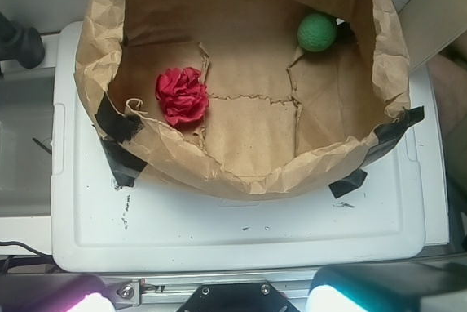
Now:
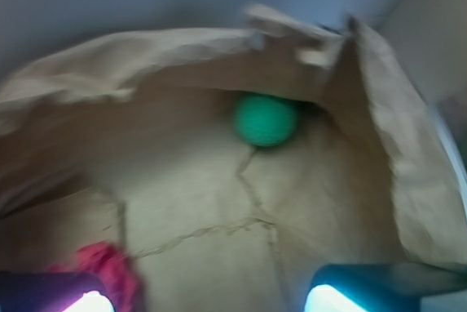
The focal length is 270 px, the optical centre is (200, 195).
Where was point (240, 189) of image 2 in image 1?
[286, 79]
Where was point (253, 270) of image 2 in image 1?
[279, 129]
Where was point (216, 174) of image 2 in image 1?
[274, 65]
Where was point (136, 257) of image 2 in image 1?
[209, 96]
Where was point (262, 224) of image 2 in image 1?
[293, 102]
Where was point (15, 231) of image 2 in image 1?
[135, 58]
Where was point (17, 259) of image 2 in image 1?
[131, 74]
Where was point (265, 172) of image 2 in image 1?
[305, 74]
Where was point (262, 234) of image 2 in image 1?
[291, 110]
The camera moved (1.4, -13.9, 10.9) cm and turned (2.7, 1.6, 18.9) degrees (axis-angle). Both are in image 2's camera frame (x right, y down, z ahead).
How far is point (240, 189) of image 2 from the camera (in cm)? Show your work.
Match in image 1: (286, 79)
Lens distortion: small
Corrected for the turn = (286, 79) rotated by (-2.7, -1.6, -18.9) degrees = (237, 75)
Parallax in y = 75 − 189 = -114 px
Pixels from centre = 75 − 195 = -120 px
Depth = (focal length × move down − pixels from centre × move ahead) / parallax = (270 × (-13.9) − (-120) × 10.9) / (-114) = (-3753 − (-1308)) / (-114) = -2445 / (-114) = 21.4 cm
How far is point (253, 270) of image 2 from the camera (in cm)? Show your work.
Match in image 1: (279, 129)
Lens distortion: small
Corrected for the turn = (279, 129) rotated by (-2.7, -1.6, -18.9) degrees = (247, 122)
Parallax in y = 122 − 270 = -148 px
Pixels from centre = 122 − 195 = -73 px
Depth = (focal length × move down − pixels from centre × move ahead) / parallax = (270 × (-13.9) − (-73) × 10.9) / (-148) = (-3753 − (-795.7)) / (-148) = -2957.3 / (-148) = 20.0 cm
